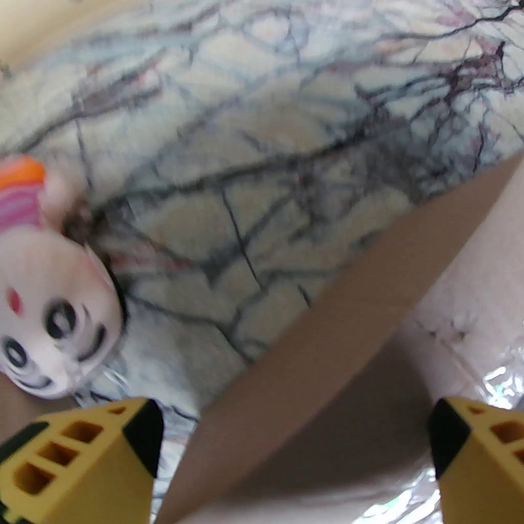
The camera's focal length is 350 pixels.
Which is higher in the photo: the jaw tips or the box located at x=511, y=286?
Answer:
the box located at x=511, y=286
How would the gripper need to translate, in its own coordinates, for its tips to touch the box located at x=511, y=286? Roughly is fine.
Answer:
right: 8 cm, up: 2 cm, forward: 2 cm
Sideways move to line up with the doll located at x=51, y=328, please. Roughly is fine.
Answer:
left: 12 cm
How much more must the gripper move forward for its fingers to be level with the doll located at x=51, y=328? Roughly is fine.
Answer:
around 5 cm
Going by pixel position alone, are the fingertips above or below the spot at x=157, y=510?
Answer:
above
